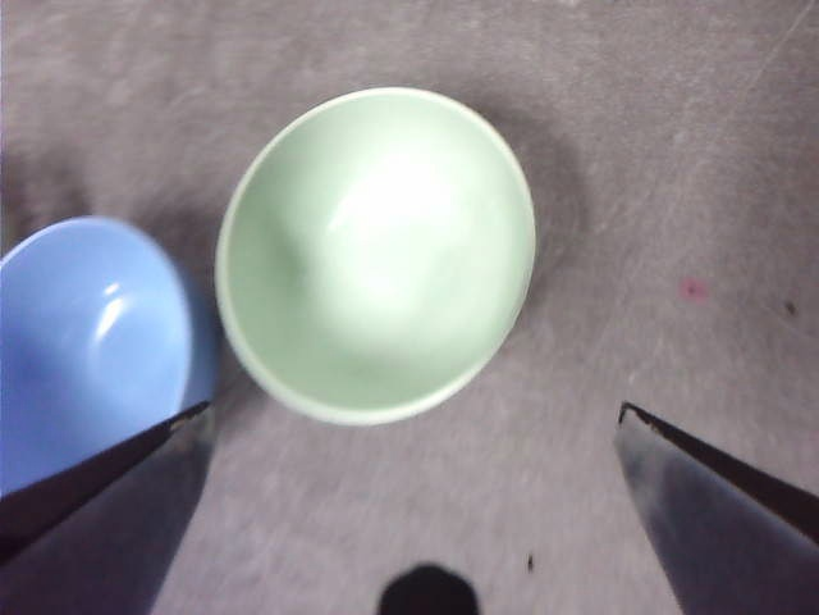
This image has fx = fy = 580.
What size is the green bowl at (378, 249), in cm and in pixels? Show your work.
Real size ~ 14.2 cm
Opposite edges: (375, 89), (375, 424)
Apparent size = 424 - 89 = 335 px
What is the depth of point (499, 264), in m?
0.249
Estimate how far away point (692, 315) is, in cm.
24.7
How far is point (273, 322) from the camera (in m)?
0.266
